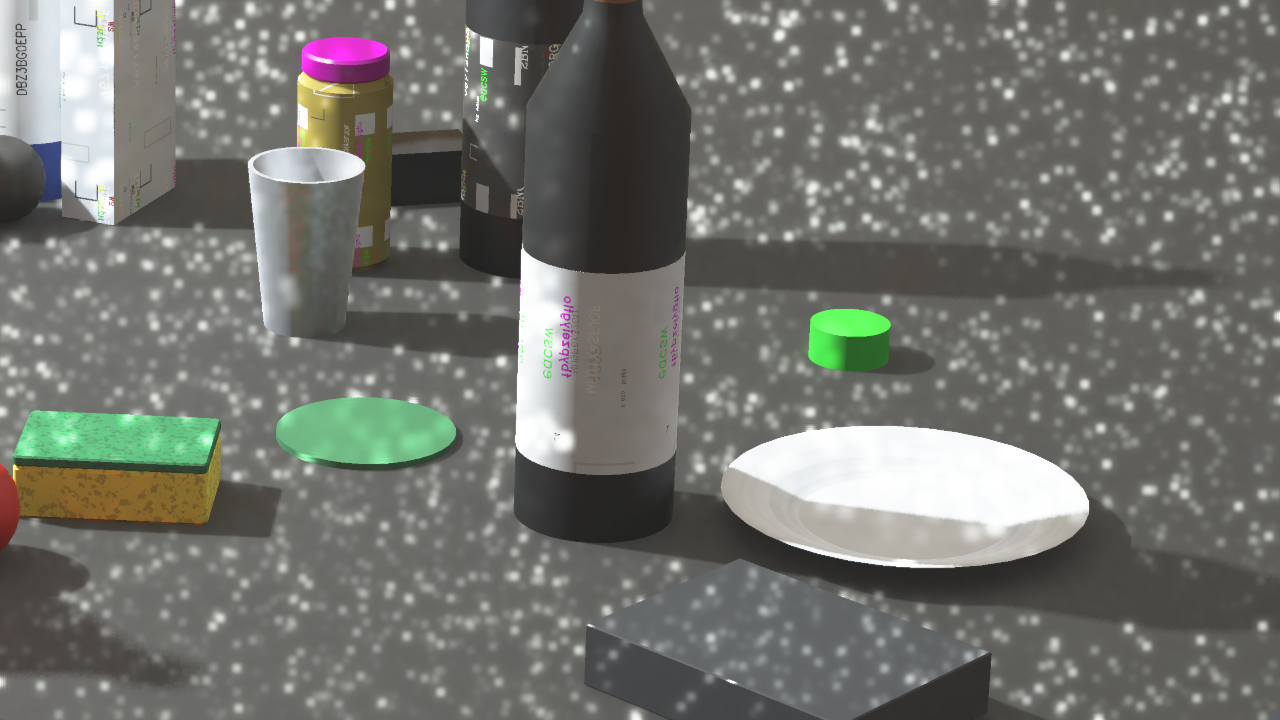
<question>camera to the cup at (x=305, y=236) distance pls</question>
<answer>The distance from the camera to the cup at (x=305, y=236) comes out to 2.56 meters.</answer>
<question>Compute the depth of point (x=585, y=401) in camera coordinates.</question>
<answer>The range from the camera to point (x=585, y=401) is 2.29 meters.</answer>
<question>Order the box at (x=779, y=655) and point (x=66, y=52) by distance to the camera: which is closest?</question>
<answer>In the depth comparison of the box at (x=779, y=655) and point (x=66, y=52), the closer one is the box at (x=779, y=655).</answer>
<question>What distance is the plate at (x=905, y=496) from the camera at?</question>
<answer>The picture puts the plate at (x=905, y=496) at a depth of 2.39 meters.</answer>
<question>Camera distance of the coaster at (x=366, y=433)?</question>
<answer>From the viewpoint of this photo, the coaster at (x=366, y=433) is 2.44 meters away.</answer>
